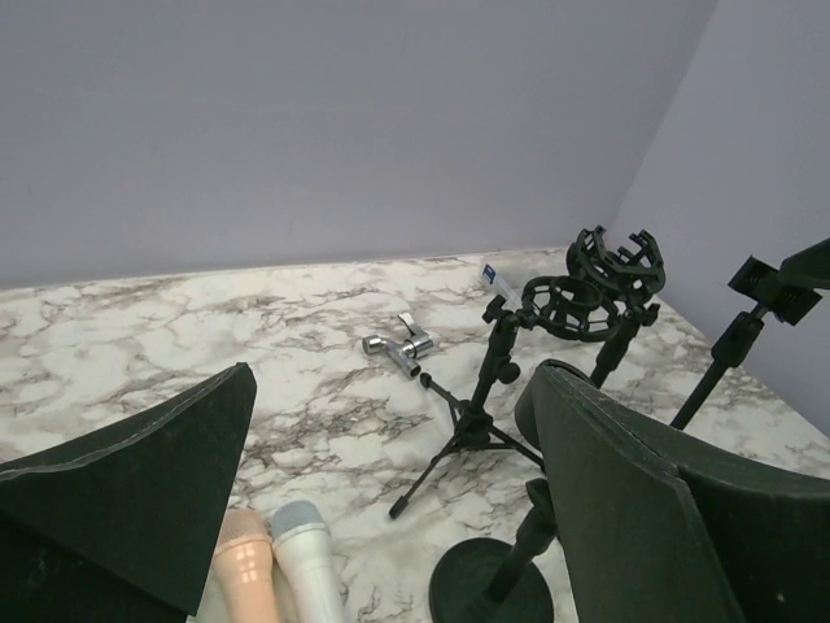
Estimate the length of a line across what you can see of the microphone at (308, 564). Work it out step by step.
True span ~ 4.0 cm
Edges: (281, 570), (331, 559)
Span in pixels = sqrt((331 - 281)**2 + (570 - 559)**2) = 51 px
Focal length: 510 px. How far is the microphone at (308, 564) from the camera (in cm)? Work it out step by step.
Depth = focal length * true span / span in pixels = 510 * 4.0 / 51 = 40.0 cm
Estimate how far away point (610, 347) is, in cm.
54.3
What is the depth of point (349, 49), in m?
0.63
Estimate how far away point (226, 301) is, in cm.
68.6
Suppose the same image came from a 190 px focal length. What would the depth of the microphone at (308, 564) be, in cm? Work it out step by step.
Depth = focal length * true span / span in pixels = 190 * 4.0 / 51 = 14.9 cm
